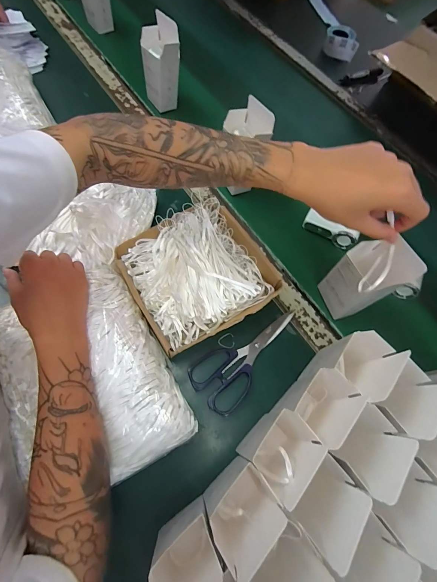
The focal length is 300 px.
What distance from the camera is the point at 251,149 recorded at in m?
0.29

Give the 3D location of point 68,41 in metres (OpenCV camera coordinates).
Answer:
(-0.357, -0.594, 0.674)

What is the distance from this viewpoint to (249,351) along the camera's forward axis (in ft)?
1.45

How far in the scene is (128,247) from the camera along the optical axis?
45.4 centimetres

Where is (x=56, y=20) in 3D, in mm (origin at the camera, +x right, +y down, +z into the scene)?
(-405, -676, 704)

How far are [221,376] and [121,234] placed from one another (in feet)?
0.88

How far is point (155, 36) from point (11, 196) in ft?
1.71

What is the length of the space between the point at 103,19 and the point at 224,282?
28.71 inches

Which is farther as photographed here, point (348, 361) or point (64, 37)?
point (64, 37)

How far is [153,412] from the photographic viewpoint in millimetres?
361

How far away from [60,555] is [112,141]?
1.260ft

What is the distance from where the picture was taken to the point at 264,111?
0.47m

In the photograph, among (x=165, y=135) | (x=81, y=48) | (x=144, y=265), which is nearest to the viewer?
(x=165, y=135)

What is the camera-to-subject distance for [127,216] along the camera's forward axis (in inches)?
19.25

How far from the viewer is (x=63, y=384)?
1.042ft

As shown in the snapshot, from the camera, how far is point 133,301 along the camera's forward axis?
1.357ft

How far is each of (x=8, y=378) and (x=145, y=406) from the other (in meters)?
0.17

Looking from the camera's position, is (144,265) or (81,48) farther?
(81,48)

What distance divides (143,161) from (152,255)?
0.20m

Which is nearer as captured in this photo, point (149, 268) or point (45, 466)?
point (45, 466)

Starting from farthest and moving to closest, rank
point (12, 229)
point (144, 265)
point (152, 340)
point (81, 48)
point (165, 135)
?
1. point (81, 48)
2. point (144, 265)
3. point (152, 340)
4. point (165, 135)
5. point (12, 229)

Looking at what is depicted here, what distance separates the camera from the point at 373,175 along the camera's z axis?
0.28 meters

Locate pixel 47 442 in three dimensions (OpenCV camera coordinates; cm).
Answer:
(-17.3, 15.2, 30.2)
